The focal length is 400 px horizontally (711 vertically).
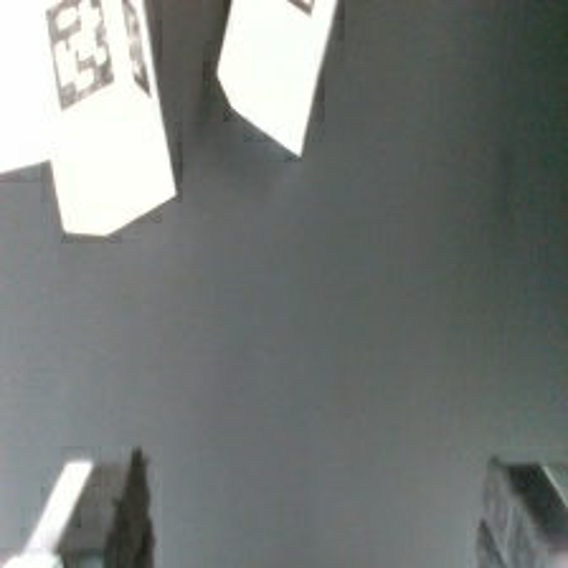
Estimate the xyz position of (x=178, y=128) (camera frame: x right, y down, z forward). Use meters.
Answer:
(-0.044, -0.034, 0.162)

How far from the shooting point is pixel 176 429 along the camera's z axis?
6.49 inches

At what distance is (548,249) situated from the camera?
0.535ft

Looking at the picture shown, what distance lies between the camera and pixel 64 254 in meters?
0.163

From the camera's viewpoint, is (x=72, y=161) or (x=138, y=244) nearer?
(x=72, y=161)

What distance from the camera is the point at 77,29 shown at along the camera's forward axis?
5.23 inches

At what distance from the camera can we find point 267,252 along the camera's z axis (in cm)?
16.3

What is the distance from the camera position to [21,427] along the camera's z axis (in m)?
0.164

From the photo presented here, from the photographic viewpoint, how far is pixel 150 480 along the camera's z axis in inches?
6.50

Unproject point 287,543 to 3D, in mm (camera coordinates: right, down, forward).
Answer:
(0, 62, 166)

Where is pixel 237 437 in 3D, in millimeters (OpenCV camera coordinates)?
(-21, 37, 166)

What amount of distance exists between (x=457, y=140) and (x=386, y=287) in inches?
1.72

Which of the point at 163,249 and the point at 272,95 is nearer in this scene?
the point at 272,95

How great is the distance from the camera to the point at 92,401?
0.164m

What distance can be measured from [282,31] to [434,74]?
2.70 inches

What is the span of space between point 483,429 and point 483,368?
0.014 metres

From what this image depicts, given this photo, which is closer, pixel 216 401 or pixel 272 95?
pixel 272 95

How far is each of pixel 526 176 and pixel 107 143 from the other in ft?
0.521

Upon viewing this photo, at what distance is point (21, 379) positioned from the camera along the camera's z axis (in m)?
0.164

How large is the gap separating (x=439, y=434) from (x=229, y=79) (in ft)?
0.375
